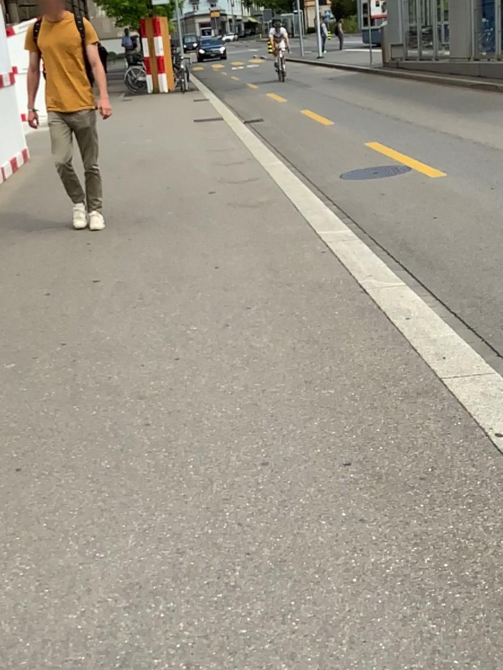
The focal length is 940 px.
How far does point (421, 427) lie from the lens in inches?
134

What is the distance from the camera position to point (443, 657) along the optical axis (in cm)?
216

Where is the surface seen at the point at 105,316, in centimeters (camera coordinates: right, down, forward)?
(-77, -10, 498)

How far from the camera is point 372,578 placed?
250 cm

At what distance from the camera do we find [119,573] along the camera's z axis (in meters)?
2.61

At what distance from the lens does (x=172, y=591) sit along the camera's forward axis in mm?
2508

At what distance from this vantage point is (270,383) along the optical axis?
12.9ft

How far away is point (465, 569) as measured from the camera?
2.51 m

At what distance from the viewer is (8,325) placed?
491 centimetres

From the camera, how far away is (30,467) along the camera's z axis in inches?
130

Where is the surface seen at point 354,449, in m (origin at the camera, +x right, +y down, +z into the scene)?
(0.36, 0.40, 3.27)

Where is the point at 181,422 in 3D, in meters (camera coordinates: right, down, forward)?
(-0.27, 0.34, 3.60)
